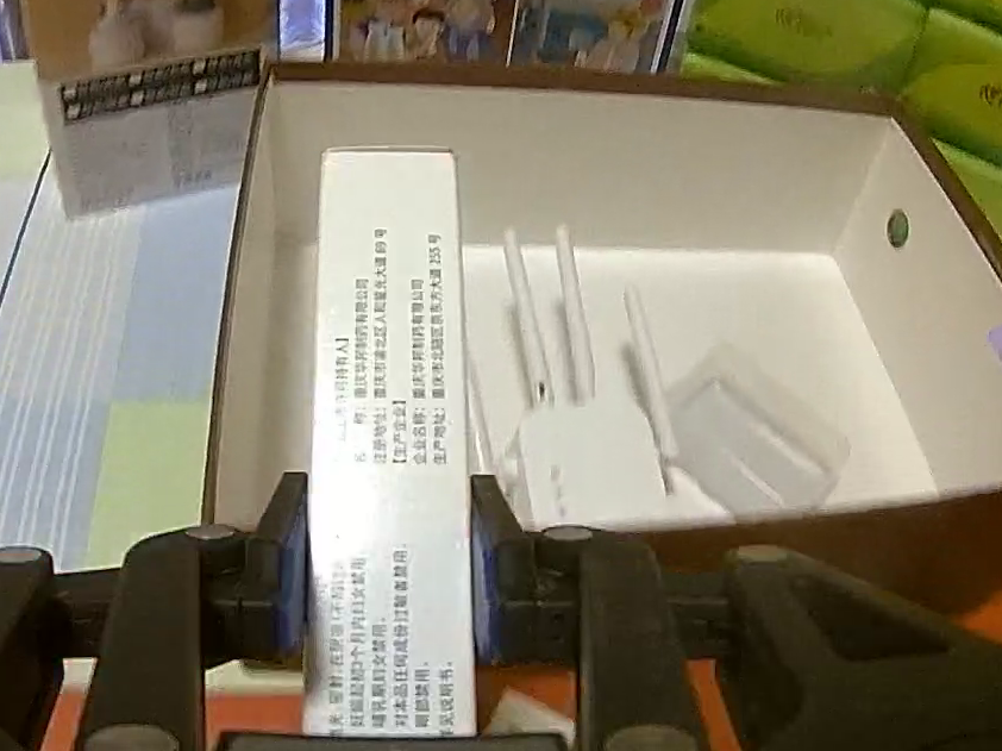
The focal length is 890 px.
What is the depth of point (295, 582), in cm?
11.5
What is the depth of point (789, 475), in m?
0.393
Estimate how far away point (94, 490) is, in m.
0.371
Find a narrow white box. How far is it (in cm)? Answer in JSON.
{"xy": [392, 605], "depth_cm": 12.2}
